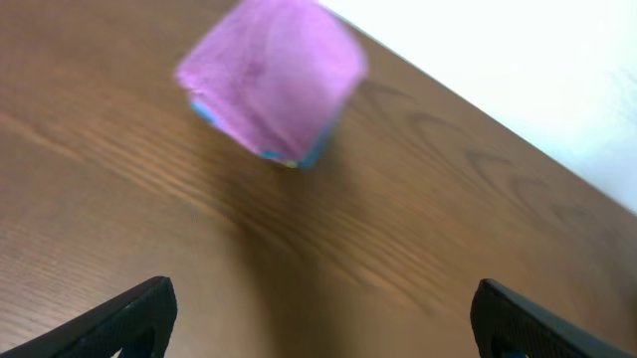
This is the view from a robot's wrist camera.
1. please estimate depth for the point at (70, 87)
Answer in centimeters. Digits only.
30.3
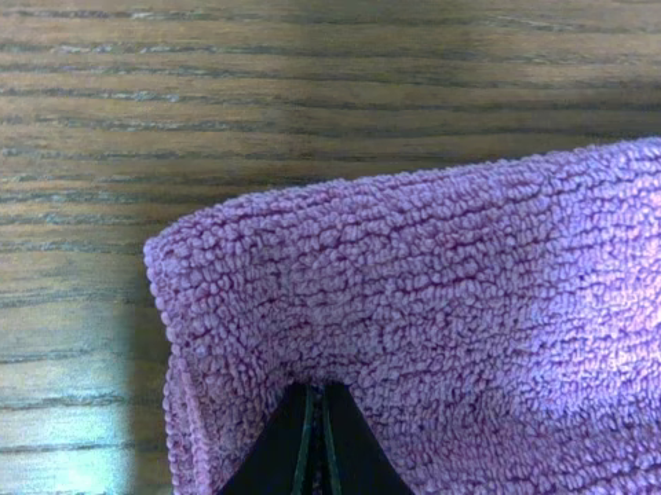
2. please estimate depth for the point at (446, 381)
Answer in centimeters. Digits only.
9.5
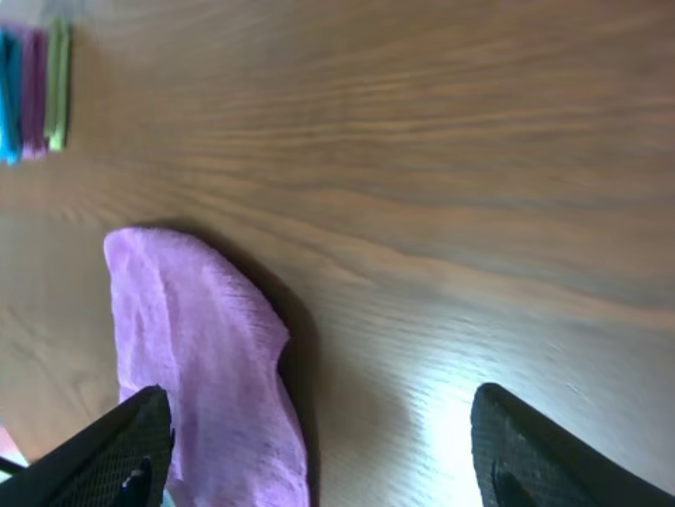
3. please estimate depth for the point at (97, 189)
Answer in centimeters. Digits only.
50.1
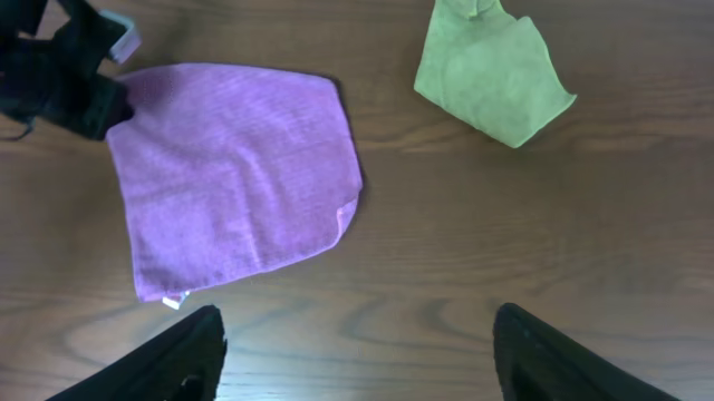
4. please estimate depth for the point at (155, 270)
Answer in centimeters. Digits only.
42.4
